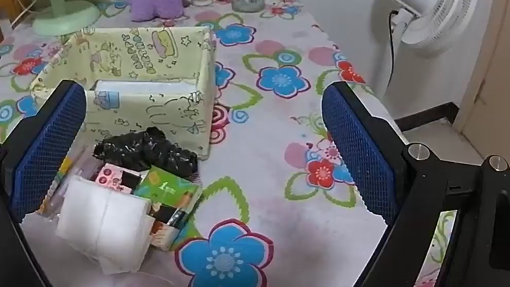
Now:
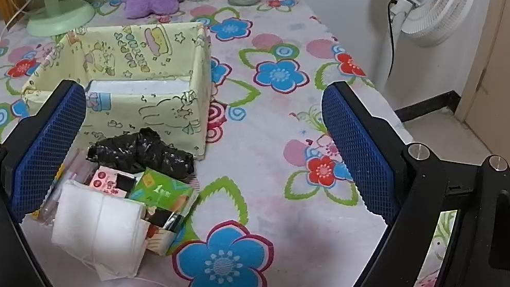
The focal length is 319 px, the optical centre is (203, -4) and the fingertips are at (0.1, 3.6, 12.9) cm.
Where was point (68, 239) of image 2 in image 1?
[72, 233]
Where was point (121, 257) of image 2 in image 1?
[125, 252]
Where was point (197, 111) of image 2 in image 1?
[203, 112]
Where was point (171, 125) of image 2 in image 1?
[177, 125]
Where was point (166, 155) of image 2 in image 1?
[171, 153]
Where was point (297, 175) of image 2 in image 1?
[297, 177]
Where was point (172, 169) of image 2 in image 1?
[177, 167]
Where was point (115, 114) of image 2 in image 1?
[123, 112]
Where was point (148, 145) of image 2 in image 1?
[153, 143]
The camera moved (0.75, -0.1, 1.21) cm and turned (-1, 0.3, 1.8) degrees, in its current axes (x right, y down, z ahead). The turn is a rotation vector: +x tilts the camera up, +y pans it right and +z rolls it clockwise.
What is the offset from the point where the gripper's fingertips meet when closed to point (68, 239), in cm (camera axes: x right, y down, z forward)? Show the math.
Same point in image 1: (72, 233)
Lens distortion: too large to triangulate
Depth by eye: about 19.6 cm
Right of the camera: about -11.6 cm
Down from the camera: about 20.8 cm
From the fingertips = (right, down, depth) - fingertips = (-11.6, 20.8, 19.6) - (0.1, 3.6, 12.9) = (-11.7, 17.2, 6.7) cm
Would closing now pinch that exact spot? no
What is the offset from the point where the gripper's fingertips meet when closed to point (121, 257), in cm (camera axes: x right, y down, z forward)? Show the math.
Same point in image 1: (125, 252)
Lens distortion: too large to triangulate
Depth by eye: about 18.3 cm
Right of the camera: about -6.5 cm
Down from the camera: about 20.6 cm
From the fingertips = (right, down, depth) - fingertips = (-6.5, 20.6, 18.3) - (0.1, 3.6, 12.9) = (-6.6, 17.0, 5.4) cm
Would closing now pinch that exact spot? no
